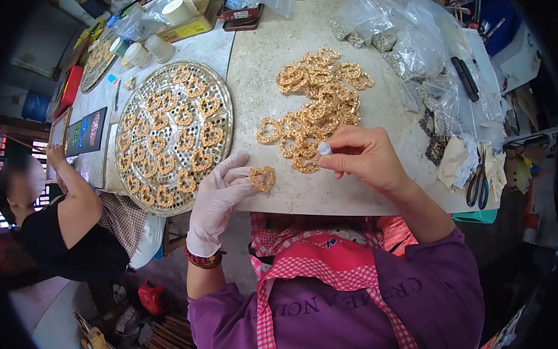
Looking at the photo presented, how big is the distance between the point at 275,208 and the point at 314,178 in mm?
87

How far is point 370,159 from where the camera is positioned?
0.203m

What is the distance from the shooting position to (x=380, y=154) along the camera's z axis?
0.202 meters

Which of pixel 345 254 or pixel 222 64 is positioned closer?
pixel 345 254

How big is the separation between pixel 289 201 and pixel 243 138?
143 mm

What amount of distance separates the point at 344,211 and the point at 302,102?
21.5cm

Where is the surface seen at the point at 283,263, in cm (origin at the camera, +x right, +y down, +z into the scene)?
(0.7, 12.7, 25.1)

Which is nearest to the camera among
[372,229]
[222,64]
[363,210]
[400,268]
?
[400,268]

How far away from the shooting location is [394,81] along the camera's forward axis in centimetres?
31.8

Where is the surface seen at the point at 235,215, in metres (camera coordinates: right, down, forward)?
(-0.273, 0.258, 1.167)

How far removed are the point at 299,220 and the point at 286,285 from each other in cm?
20.4

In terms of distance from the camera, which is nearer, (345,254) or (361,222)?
(345,254)

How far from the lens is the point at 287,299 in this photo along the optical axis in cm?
23.7

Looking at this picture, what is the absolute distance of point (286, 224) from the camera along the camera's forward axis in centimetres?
45.3

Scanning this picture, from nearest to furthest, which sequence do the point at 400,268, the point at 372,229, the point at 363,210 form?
the point at 400,268 → the point at 363,210 → the point at 372,229

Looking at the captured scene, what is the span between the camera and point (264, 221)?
19.09 inches

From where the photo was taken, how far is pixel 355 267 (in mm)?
240

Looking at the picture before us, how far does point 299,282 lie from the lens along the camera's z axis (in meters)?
0.254

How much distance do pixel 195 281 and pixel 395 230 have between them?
2.127 feet

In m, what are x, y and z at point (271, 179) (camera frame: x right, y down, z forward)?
(-0.013, 0.010, 0.332)

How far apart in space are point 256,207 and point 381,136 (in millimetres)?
236

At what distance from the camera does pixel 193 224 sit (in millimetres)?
267
